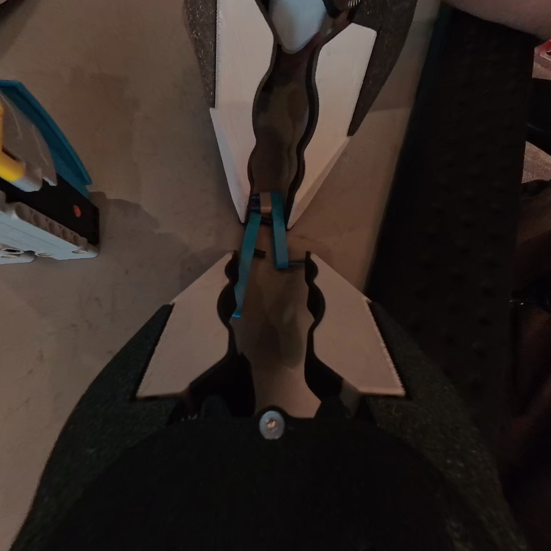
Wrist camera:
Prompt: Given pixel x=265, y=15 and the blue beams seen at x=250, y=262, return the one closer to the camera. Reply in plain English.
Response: Out of pixel x=265, y=15 and the blue beams seen at x=250, y=262, closest to the camera is pixel x=265, y=15.

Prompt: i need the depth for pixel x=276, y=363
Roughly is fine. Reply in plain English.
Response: In this image, the depth of pixel x=276, y=363 is roughly 15 centimetres.

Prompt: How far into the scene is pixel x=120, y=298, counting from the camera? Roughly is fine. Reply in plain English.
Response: From the viewpoint of this photo, pixel x=120, y=298 is 14 centimetres away.

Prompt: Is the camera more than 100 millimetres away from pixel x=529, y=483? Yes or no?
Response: Yes.

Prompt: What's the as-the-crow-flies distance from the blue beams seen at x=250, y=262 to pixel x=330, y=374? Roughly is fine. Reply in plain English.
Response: Going straight from the blue beams seen at x=250, y=262 to pixel x=330, y=374 covers 10 centimetres.

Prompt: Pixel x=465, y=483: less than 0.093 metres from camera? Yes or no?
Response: Yes.

